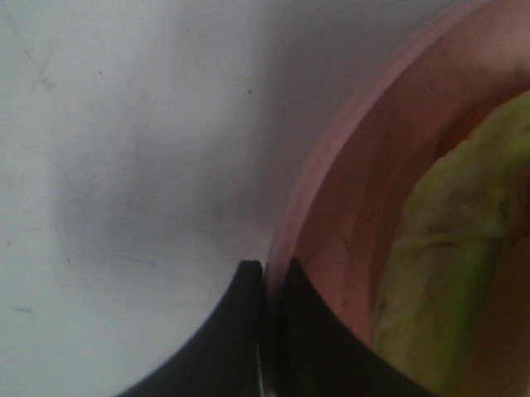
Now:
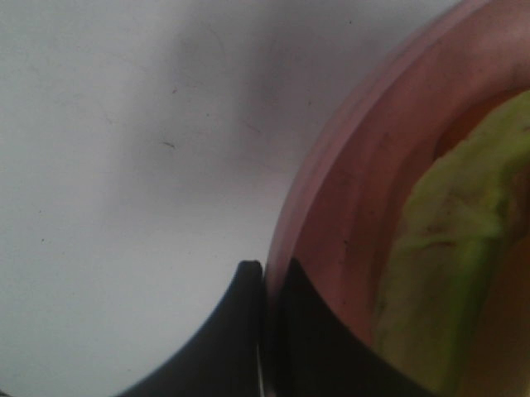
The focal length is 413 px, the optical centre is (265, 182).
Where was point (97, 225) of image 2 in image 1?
out of view
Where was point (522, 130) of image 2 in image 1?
moved
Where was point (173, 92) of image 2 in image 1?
[5, 246]
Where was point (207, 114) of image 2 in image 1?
[65, 262]
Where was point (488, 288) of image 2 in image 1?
moved
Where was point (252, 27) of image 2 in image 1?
[96, 135]
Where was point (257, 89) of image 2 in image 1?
[131, 213]
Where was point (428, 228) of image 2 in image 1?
moved
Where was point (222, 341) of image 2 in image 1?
on the gripper
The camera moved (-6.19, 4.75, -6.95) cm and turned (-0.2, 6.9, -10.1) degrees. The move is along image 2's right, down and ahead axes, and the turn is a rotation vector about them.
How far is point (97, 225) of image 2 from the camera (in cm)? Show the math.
Same point in image 1: out of view, so can't triangulate
Depth: about 20.8 cm
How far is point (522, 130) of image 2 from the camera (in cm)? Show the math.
Same point in image 1: it moved, so can't triangulate
Depth: about 12.0 cm
